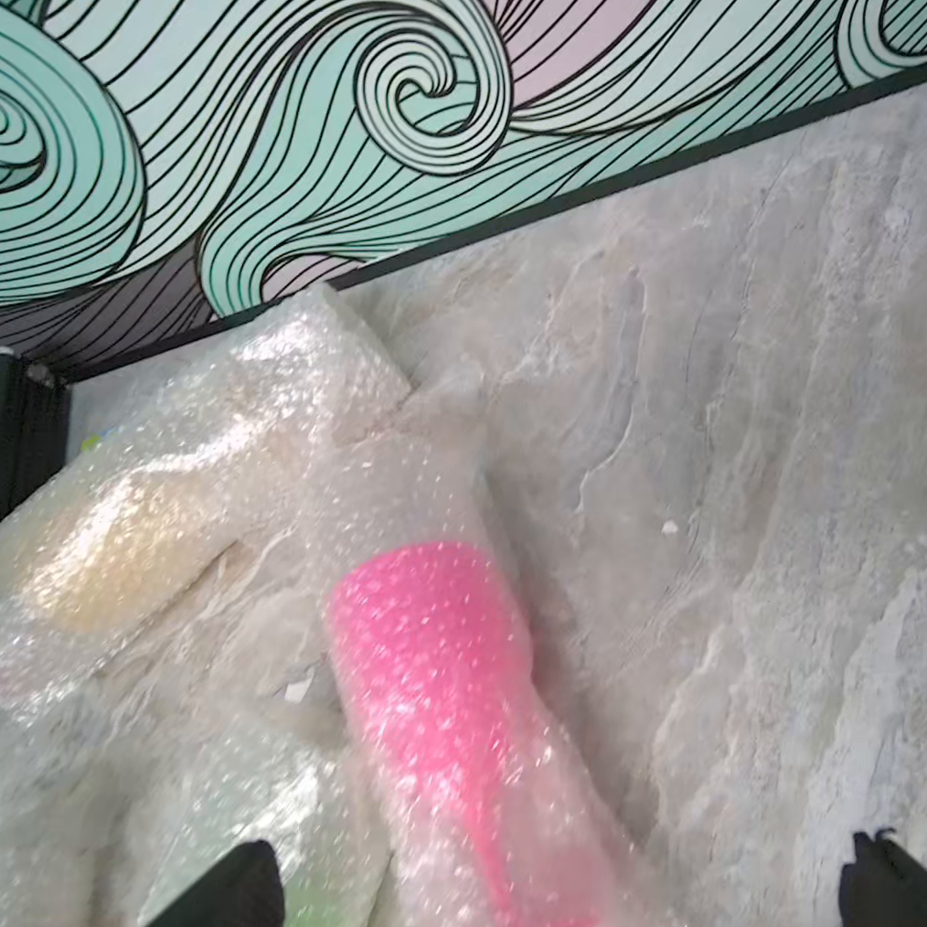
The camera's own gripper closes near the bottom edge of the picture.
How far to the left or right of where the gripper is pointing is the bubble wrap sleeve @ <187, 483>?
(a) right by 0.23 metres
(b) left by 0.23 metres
(b)
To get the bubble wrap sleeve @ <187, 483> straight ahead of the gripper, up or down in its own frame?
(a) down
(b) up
(a)
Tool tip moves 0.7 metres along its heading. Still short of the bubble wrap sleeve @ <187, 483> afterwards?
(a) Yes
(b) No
(b)
